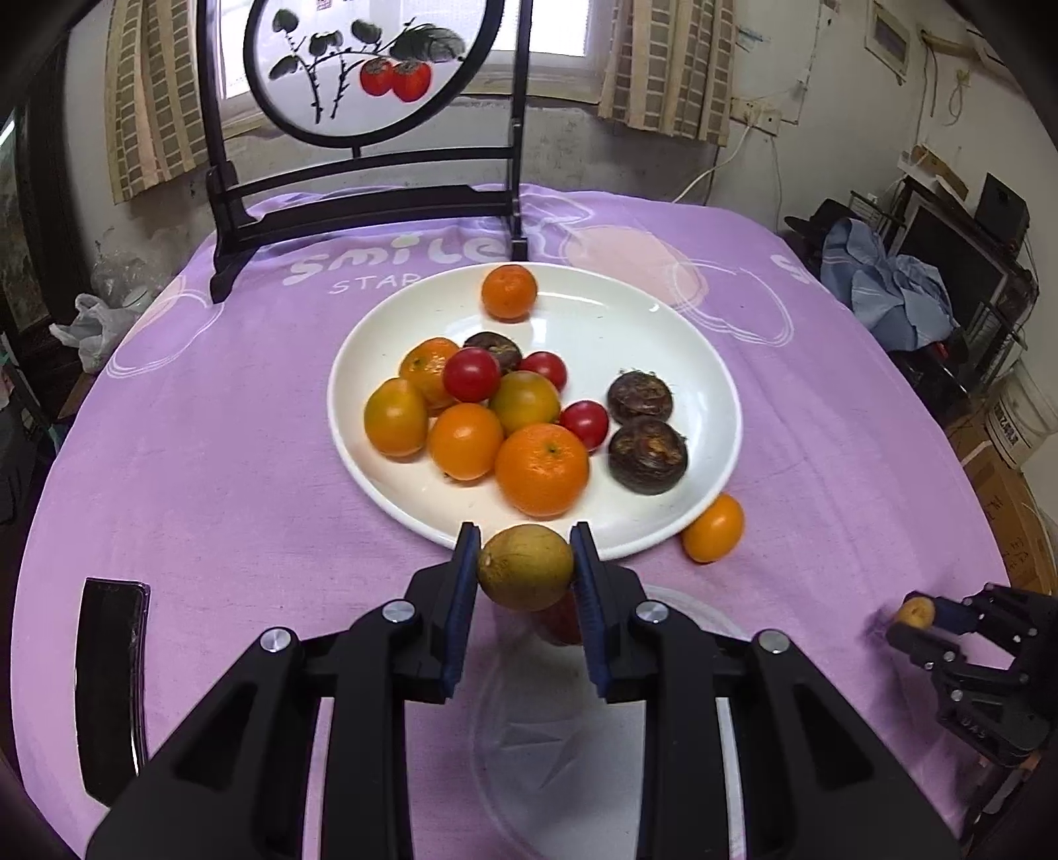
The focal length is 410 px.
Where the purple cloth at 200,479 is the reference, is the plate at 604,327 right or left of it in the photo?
right
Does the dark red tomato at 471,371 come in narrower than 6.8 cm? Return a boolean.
true
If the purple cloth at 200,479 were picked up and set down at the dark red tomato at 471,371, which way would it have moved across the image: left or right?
right
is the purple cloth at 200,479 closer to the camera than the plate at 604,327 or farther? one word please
closer
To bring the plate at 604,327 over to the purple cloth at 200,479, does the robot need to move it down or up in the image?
down
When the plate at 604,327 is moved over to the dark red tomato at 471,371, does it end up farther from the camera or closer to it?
closer
